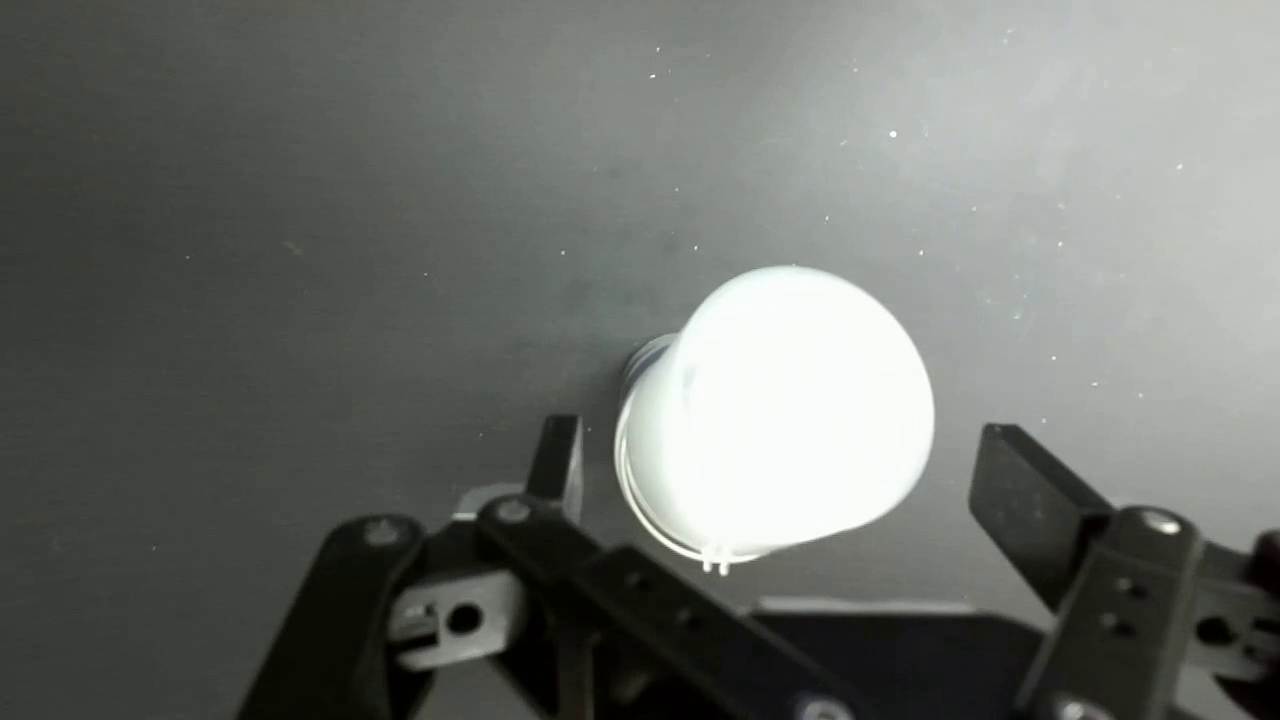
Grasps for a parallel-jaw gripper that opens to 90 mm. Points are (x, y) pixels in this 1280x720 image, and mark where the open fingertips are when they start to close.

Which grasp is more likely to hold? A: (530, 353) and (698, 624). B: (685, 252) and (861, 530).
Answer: B

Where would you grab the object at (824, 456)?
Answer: [[642, 287], [839, 548]]

